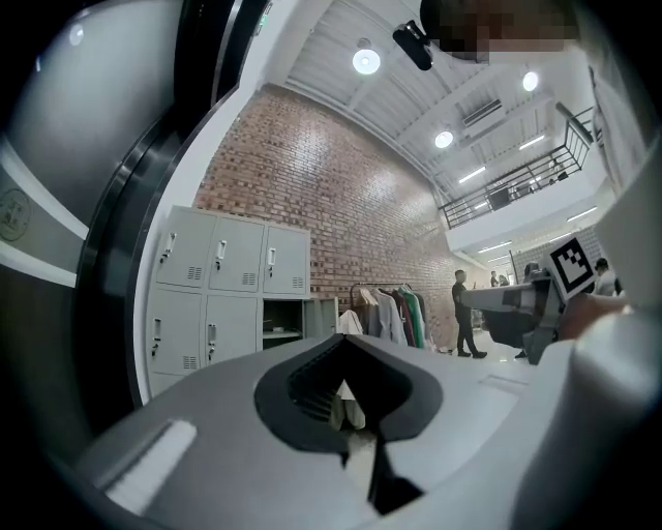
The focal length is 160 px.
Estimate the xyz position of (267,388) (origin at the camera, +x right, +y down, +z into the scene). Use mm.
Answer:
(-26, 51, 48)

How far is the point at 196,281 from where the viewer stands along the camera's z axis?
62.0cm

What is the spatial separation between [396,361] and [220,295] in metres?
0.866

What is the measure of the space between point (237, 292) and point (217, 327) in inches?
8.02

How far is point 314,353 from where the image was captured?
80mm

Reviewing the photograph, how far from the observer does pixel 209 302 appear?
637mm

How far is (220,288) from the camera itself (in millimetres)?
685

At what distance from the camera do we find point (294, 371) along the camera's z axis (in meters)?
0.061

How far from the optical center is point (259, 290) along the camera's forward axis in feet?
2.612

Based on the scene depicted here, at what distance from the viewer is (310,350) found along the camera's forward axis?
82mm

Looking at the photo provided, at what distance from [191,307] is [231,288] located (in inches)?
8.63

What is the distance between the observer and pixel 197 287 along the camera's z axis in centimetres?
61.7

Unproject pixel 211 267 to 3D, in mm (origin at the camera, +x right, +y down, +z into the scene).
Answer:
(-622, 41, 679)

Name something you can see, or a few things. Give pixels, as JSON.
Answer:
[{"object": "open locker", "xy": [277, 326]}, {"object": "person", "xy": [461, 313]}]
